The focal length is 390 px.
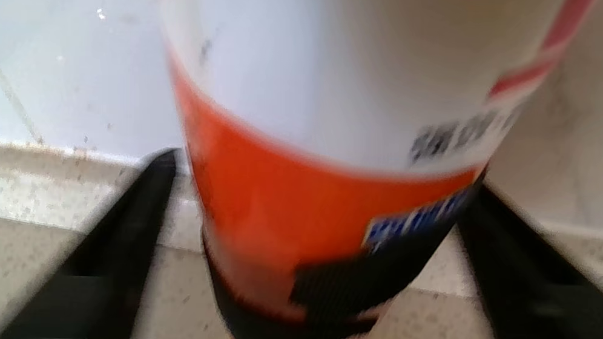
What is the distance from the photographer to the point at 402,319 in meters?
0.180

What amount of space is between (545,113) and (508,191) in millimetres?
37

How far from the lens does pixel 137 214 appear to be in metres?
0.092

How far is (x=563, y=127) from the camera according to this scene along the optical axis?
13.0 cm

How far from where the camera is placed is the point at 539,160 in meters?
0.141

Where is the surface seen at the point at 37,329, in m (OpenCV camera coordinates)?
(-0.044, 0.026, 0.061)

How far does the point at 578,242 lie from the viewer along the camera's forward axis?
160 mm

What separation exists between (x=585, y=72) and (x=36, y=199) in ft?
0.706

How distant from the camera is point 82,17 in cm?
12.0

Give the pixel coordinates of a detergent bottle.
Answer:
[334,158]

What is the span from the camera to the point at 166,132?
5.94 inches

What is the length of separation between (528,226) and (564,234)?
84 mm

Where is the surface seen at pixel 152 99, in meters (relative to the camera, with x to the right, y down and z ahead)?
(-0.054, -0.025, 0.140)

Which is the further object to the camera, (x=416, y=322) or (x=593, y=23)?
(x=416, y=322)

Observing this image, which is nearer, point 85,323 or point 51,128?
point 85,323

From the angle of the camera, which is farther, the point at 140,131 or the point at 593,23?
the point at 140,131

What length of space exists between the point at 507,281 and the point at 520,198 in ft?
0.261

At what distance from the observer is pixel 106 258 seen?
81 millimetres
